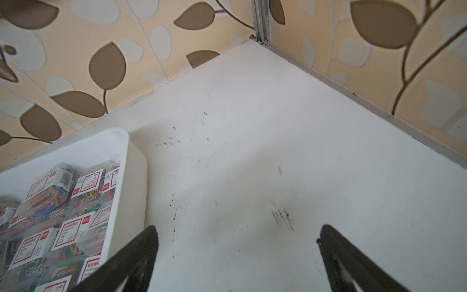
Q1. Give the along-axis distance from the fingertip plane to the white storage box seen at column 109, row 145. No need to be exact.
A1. 20 centimeters.

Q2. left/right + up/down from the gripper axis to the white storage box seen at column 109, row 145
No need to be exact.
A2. 23 centimeters to the left / 5 centimeters down.

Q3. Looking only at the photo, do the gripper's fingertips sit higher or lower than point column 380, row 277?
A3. Higher.

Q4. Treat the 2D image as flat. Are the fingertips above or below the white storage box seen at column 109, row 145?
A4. Below.

